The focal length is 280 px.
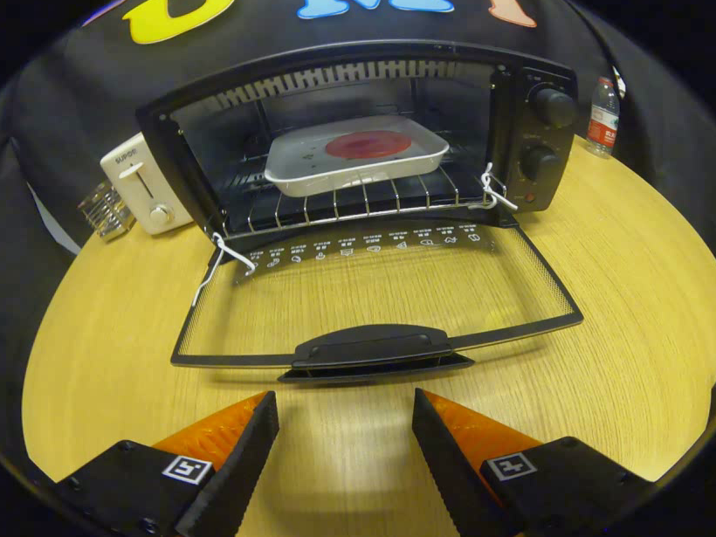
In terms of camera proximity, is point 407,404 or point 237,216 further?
point 237,216

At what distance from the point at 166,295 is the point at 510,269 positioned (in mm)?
316

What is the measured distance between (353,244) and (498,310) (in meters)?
0.139

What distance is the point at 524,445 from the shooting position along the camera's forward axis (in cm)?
7.0

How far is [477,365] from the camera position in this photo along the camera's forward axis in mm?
156

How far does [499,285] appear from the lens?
20.2 centimetres

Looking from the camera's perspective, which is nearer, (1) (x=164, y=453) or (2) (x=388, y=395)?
(1) (x=164, y=453)

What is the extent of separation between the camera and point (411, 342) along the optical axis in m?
0.132

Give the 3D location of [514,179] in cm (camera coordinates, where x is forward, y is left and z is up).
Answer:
(20.7, -13.7, 9.1)

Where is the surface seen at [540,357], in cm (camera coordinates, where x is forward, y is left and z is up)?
(15.2, -12.5, -6.7)

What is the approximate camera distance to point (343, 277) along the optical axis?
223 millimetres

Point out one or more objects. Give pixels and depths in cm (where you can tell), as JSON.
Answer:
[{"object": "white tray", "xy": [306, 168]}, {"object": "black toaster oven", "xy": [359, 137]}, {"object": "wooden table", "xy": [612, 312]}, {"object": "white toaster", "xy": [142, 185], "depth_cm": 24.5}, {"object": "plastic water bottle", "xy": [602, 115]}]

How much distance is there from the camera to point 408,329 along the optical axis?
0.138 m

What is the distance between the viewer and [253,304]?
8.22 inches

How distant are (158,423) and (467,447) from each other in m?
0.197

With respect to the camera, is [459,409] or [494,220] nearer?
[459,409]

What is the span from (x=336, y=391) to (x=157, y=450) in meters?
0.112

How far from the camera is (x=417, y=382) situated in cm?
15.3
